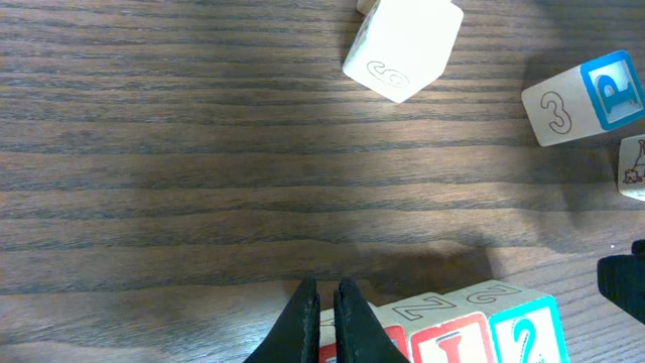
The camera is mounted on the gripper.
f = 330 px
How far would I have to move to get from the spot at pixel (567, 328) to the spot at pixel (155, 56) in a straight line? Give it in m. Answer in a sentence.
The straight-line distance between the spot at pixel (567, 328) and the spot at pixel (155, 56) is 0.214 metres.

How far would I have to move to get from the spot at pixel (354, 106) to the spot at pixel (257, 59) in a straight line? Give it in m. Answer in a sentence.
The straight-line distance between the spot at pixel (354, 106) and the spot at pixel (257, 59) is 0.043 metres.

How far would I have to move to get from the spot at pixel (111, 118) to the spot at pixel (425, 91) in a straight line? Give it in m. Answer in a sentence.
The straight-line distance between the spot at pixel (111, 118) and the spot at pixel (425, 91) is 0.126 metres.

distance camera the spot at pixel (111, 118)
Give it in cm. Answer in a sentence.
Seen from the camera, the spot at pixel (111, 118) lies at a depth of 11.3 centimetres.

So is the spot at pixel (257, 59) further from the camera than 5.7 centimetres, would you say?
Yes.

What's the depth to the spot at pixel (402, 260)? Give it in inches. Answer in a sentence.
The distance from the camera to the spot at pixel (402, 260) is 5.3 inches.

